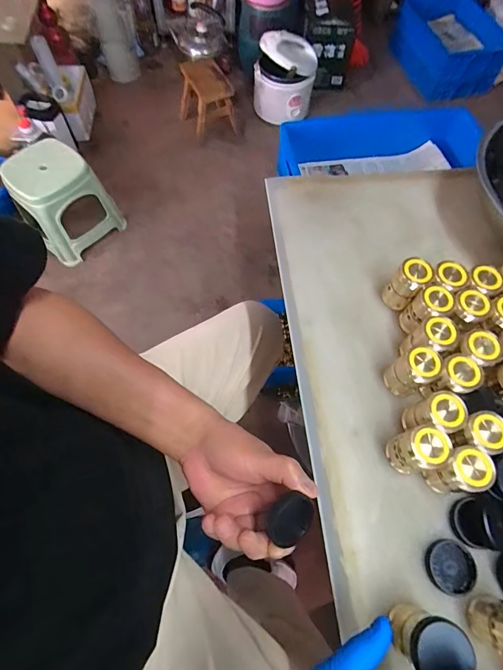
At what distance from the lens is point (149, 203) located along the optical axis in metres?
1.557

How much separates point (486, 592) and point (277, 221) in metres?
0.471

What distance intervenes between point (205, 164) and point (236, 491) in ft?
4.902

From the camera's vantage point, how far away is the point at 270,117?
1.738m

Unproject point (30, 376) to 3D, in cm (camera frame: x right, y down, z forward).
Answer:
(-20.9, 4.0, 34.5)

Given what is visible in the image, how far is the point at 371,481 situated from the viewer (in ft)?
1.250

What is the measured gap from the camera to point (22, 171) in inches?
46.23

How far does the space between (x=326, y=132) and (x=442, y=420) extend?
0.835 metres

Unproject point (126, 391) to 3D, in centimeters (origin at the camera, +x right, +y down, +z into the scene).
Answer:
(-11.8, 5.4, 34.6)

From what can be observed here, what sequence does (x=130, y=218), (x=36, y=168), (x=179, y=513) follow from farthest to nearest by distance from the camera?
(x=130, y=218), (x=36, y=168), (x=179, y=513)

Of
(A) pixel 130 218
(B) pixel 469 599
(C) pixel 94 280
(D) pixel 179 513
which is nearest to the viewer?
(B) pixel 469 599

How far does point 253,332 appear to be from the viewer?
0.646m

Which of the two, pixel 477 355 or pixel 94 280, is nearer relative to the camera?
pixel 477 355

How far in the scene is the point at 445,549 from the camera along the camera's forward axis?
1.144ft

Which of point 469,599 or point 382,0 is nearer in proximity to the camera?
point 469,599

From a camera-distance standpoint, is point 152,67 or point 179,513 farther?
point 152,67

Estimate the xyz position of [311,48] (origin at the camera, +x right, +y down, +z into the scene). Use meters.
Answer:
(0.265, -1.260, 1.605)

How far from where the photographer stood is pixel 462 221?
0.512m

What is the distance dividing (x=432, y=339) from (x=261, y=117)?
5.604ft

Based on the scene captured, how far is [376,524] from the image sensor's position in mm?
362

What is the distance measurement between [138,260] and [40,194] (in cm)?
37.3

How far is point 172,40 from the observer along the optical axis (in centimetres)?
193.5

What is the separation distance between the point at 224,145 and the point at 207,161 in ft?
0.338
